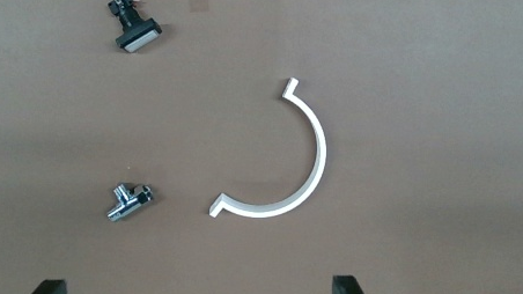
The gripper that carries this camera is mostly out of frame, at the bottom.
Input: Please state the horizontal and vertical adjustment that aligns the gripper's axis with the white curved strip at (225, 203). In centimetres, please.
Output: 0.3 cm right, 7.3 cm down
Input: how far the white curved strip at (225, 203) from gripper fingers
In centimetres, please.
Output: About 38.2 cm
